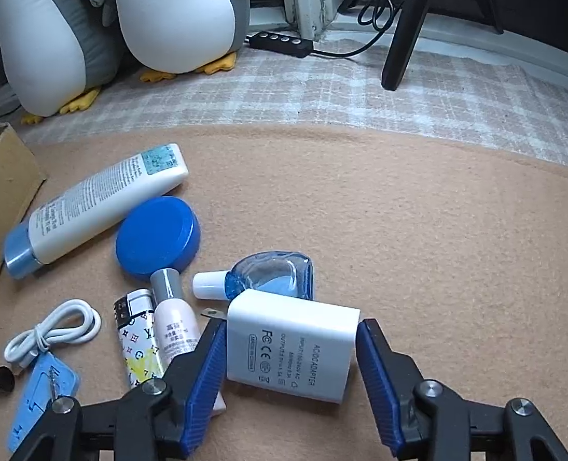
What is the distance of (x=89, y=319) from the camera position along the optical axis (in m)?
0.15

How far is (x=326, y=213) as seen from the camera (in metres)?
0.17

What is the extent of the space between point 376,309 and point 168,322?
9.4 centimetres

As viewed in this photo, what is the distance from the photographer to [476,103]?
8.35 inches

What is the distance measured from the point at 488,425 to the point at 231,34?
1.028 feet

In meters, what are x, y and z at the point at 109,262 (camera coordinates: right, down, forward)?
(-0.105, 0.019, 0.173)

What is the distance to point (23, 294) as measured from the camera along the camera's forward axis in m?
0.17

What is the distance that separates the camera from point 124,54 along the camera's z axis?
0.984 feet

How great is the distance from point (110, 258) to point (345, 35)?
0.973ft

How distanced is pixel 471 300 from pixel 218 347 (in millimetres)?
117

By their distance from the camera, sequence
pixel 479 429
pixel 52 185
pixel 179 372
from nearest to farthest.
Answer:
pixel 479 429
pixel 179 372
pixel 52 185

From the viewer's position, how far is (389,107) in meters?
0.22

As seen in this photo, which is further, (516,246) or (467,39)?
(467,39)

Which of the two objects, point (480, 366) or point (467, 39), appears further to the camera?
point (467, 39)

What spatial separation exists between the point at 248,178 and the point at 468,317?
0.471 ft

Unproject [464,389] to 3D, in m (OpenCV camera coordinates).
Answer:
(0.080, 0.070, 0.112)

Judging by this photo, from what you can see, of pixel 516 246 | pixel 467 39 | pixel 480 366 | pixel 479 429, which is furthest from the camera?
pixel 467 39

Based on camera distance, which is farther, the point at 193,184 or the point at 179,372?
the point at 193,184

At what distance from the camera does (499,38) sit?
249 millimetres

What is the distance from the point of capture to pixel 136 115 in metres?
0.26

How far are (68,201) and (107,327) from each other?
0.08 m

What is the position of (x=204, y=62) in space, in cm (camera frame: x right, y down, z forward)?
(-7.4, -15.8, 26.3)

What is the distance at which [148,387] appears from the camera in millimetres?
73
